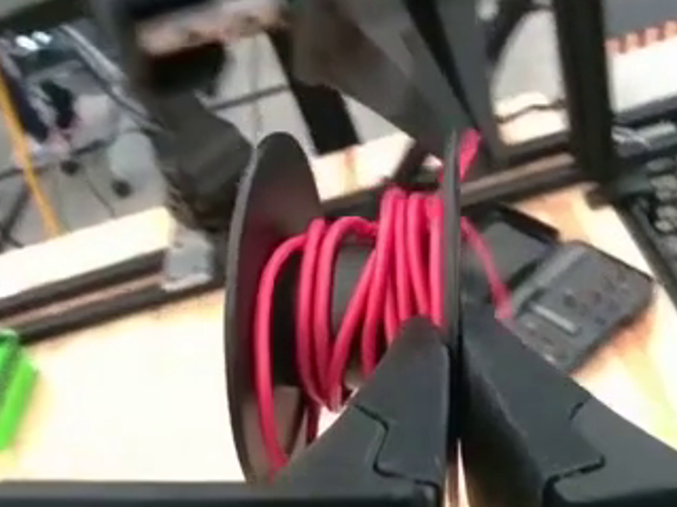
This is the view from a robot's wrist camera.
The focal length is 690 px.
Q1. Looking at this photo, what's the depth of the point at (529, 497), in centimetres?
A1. Roughly 6.3 cm.

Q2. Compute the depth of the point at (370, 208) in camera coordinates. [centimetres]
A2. Roughly 69.1 cm.

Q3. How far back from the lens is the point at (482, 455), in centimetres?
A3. Roughly 7.9 cm.

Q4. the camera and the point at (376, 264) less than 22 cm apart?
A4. Yes.

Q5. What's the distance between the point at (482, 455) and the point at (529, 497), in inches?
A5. Roughly 0.6 in.

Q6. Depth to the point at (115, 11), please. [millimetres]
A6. Roughly 198 mm.

